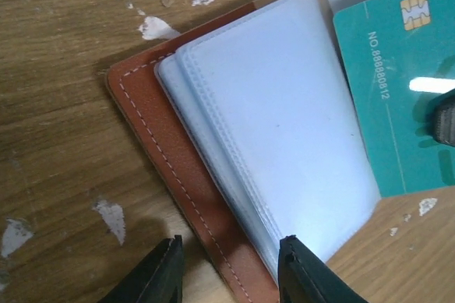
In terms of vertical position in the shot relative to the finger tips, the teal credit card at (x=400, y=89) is further up.
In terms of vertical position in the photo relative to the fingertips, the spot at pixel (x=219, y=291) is further down.
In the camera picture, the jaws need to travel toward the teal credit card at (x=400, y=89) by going up.
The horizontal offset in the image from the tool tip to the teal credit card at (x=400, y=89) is 6.7 cm to the right.
